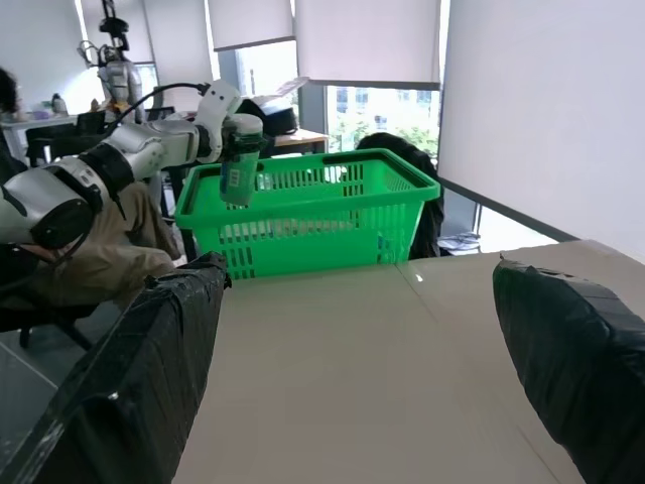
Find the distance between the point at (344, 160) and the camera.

Approx. 84.4 cm

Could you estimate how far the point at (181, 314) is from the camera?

Approx. 7.2 cm

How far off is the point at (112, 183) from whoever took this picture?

Approx. 43.6 cm

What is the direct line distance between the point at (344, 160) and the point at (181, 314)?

Approx. 79.8 cm

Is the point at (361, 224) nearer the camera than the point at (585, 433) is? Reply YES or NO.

NO

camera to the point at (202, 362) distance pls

Approx. 8.3 cm

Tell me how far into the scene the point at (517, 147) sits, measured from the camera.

Approx. 99.8 cm

